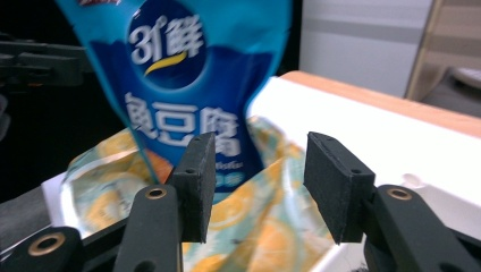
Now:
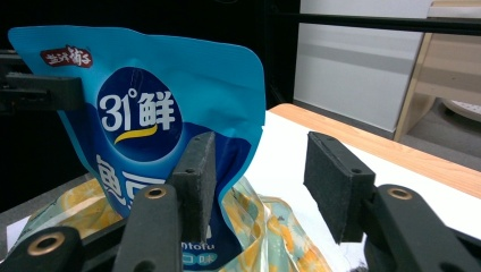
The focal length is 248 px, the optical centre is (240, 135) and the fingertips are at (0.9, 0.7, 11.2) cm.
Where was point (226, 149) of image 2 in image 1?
[250, 65]
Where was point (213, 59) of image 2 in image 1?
out of view
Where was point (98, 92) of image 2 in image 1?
[128, 25]
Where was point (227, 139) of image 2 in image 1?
[250, 56]
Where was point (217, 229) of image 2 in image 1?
[245, 146]
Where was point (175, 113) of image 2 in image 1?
[203, 37]
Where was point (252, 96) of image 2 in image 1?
[276, 6]
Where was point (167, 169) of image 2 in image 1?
[196, 95]
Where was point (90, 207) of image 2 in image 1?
[121, 159]
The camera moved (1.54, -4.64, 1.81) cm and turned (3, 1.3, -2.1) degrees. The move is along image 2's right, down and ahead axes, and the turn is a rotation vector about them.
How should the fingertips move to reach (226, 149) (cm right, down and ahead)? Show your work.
Same point in image 1: (250, 65)
Lens distortion: small
Corrected for the turn = (250, 65) rotated by (-3, -1.3, 2.1) degrees = (247, 79)
Disparity in y = 79 − 149 = -70 px
Pixels from centre = 79 − 135 = -56 px
Depth = (focal length × move down − pixels from centre × move ahead) / disparity = (248 × (-4.64) − (-56) × 1.81) / (-70) = (-1150.72 − (-101.36)) / (-70) = -1049.36 / (-70) = 15.0 cm
Right of the camera = (x − centre x) × depth / focal length = (226 − 240) × 15.0 / 248 = -0.8 cm
Down from the camera = (y − centre y) × depth / focal length = (149 − 135) × 15.0 / 248 = 0.8 cm
From the fingertips = (right, down, depth) − fingertips = (-0.8, 0.8, 15.0) − (0.9, 0.7, 11.2) = (-1.7, 0.1, 3.8) cm
Between the fingers? no
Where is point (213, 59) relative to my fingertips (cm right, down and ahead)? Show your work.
Same point in image 1: out of view, so can't triangulate
Estimated depth ≈ 13.5 cm
Right of the camera = (x − centre x) × depth / focal length = (213 − 240) × 13.5 / 248 = -1.5 cm
Down from the camera = (y − centre y) × depth / focal length = (59 − 135) × 13.5 / 248 = -4.1 cm
From the fingertips = (right, down, depth) − fingertips = (-1.5, -4.1, 13.5) − (0.9, 0.7, 11.2) = (-2.4, -4.8, 2.3) cm
Between the fingers? no
